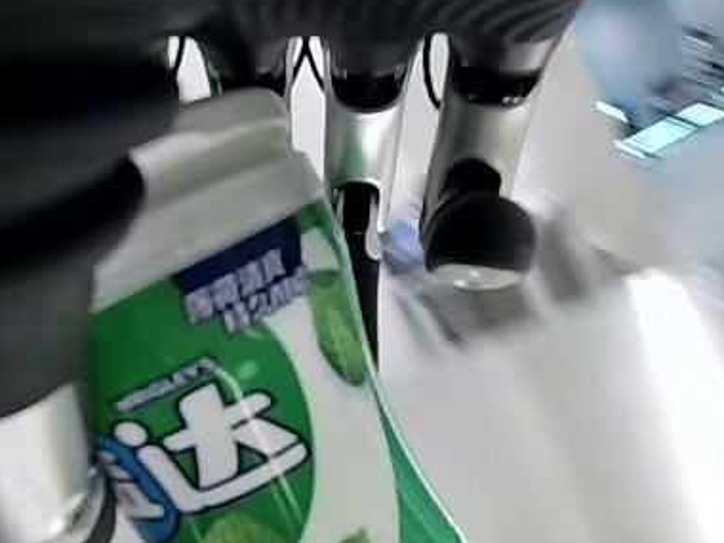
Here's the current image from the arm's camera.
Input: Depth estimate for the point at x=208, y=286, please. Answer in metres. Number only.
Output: 0.09
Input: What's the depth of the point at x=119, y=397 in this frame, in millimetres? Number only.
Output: 90
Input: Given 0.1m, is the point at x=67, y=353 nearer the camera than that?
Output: yes
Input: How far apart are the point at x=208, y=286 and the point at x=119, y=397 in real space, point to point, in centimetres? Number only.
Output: 2
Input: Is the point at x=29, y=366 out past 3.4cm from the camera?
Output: yes
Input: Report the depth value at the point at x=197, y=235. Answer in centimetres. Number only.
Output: 9
